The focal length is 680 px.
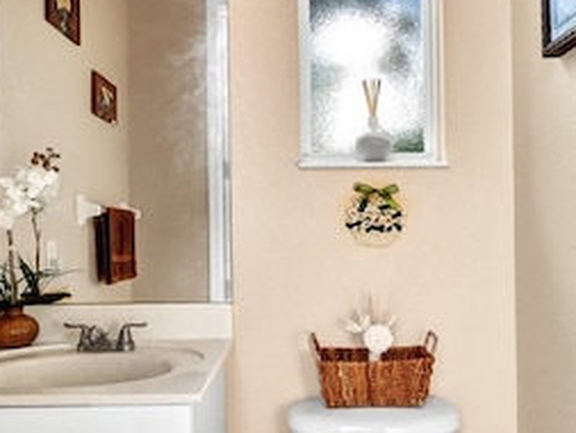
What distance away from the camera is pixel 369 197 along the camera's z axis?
6.36ft

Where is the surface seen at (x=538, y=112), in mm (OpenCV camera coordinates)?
(650, -266, 1734)

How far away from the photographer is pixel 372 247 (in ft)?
6.39

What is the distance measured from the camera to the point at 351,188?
1.96 m

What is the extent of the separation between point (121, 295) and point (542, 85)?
1290mm

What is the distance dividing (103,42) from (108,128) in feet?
0.83

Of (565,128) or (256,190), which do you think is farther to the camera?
(256,190)

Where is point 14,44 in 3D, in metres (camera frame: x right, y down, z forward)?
(-0.79, -0.50, 2.02)

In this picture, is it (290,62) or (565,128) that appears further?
(290,62)

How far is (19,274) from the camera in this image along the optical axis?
6.52ft

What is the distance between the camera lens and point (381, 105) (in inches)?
79.2

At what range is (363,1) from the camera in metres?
2.02

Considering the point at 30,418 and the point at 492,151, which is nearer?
the point at 30,418

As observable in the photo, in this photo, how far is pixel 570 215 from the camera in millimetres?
1526

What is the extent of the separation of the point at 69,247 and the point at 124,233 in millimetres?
157

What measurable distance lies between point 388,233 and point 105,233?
2.69 ft

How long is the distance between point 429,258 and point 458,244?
95 millimetres

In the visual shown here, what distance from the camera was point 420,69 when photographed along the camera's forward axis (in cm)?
201

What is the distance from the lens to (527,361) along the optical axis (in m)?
1.83

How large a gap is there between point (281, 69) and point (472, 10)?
583 millimetres

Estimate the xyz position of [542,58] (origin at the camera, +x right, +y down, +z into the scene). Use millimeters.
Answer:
(628, -386, 1648)
